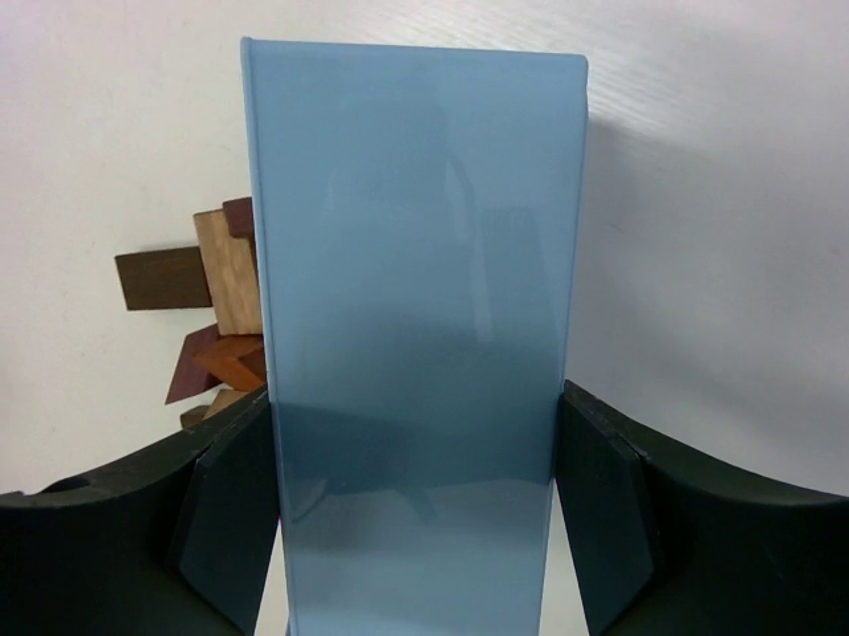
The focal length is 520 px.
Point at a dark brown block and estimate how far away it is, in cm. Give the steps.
Pixel: (240, 208)
Edge pixels: (237, 199), (240, 236)
Apparent span = √((240 - 237)² + (236 - 199)²) = 37 px
Actual span ≈ 1.6 cm
Distance from the camera = focal length × actual span / apparent span = 520 × 1.6 / 37 = 22.5 cm
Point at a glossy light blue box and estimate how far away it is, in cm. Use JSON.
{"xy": [417, 171], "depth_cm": 10.4}
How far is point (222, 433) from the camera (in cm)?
9.9
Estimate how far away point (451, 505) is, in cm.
12.6
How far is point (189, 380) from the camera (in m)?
0.267
